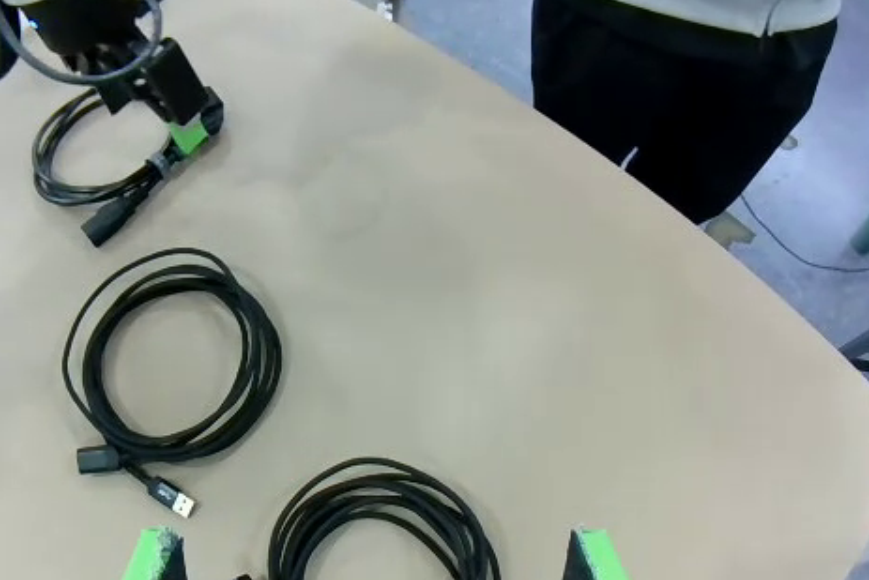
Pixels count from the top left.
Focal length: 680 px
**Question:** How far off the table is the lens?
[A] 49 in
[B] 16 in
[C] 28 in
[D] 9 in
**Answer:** [B]

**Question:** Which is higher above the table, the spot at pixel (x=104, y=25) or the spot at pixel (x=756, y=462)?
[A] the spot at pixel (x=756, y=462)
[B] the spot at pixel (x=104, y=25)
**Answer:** [B]

